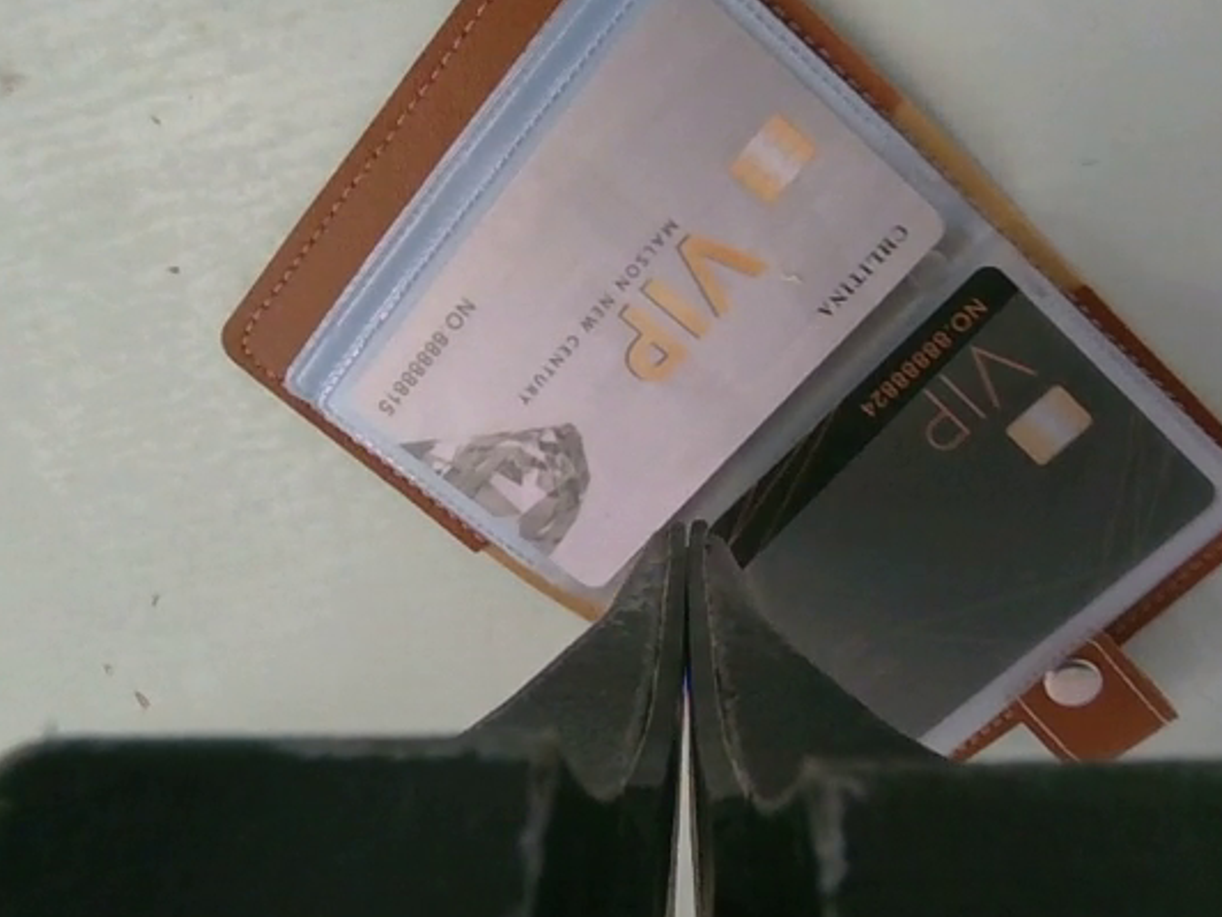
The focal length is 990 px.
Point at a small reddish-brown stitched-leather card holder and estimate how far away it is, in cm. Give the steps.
Position in the image: (655, 293)
Opposite edges: (404, 80), (1117, 642)
Size in pixels = sqrt((1117 - 404)**2 + (642 - 80)**2) = 908 px
Real size ~ 15.0 cm
Distance = focal length * real size / size in pixels = 990 * 15.0 / 908 = 16.4 cm
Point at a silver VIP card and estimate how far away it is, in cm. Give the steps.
Position in the image: (697, 235)
Opposite edges: (458, 488), (815, 95)
Size in pixels = sqrt((815 - 458)**2 + (488 - 95)**2) = 531 px
Real size ~ 8.5 cm
Distance = focal length * real size / size in pixels = 990 * 8.5 / 531 = 15.8 cm
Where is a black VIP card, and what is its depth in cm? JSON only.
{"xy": [988, 483], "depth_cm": 16.0}
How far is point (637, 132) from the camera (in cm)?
14.5
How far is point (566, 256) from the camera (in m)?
0.15
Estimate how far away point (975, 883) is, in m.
0.03
